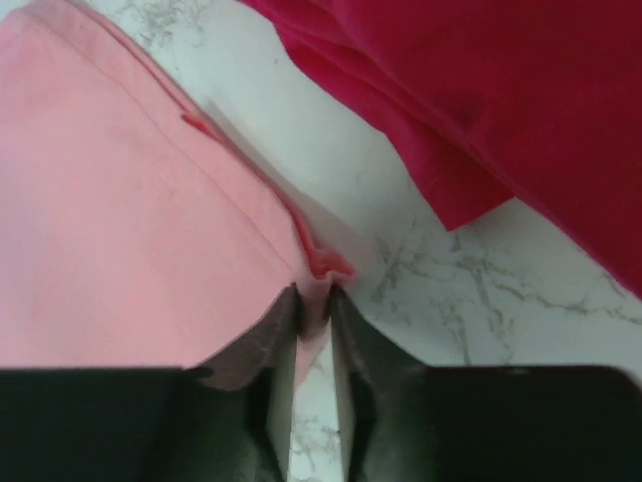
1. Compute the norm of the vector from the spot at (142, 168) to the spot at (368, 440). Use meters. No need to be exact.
I get 0.19 m.
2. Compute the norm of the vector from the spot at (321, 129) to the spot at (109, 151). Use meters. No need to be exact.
I get 0.14 m.
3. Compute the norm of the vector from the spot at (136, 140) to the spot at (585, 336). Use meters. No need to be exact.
I get 0.21 m.
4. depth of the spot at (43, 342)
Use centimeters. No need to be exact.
Somewhere near 31 cm.
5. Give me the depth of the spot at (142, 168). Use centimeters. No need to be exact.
It's 20 cm away.
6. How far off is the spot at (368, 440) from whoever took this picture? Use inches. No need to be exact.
Maybe 2 in.
